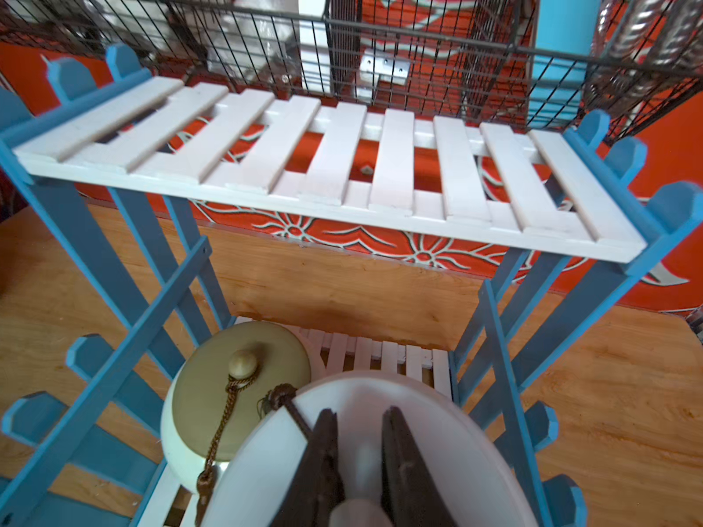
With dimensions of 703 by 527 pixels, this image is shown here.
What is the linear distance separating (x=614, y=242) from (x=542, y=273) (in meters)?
0.087

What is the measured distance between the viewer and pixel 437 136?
0.173m

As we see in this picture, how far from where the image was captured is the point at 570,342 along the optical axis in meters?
0.168

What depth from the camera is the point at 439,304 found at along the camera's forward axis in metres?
0.443

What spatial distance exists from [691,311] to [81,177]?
0.771m

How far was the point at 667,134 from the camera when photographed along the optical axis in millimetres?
322

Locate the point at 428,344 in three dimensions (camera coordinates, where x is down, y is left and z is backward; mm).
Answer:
(102, -104, -397)

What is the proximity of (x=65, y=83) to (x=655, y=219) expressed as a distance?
289mm

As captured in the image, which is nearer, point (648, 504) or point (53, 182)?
point (53, 182)

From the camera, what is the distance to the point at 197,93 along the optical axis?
18.9 centimetres

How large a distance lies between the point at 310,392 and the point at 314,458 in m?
0.046

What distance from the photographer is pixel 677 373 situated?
39.0cm

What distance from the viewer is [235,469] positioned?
0.322ft

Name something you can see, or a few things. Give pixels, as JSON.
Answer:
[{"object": "small knob", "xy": [360, 514]}]

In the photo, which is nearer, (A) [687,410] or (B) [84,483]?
(B) [84,483]

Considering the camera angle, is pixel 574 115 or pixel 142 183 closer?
pixel 142 183

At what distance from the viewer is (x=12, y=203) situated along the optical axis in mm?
537

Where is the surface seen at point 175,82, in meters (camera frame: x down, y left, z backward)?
(-0.112, 0.116, -0.197)
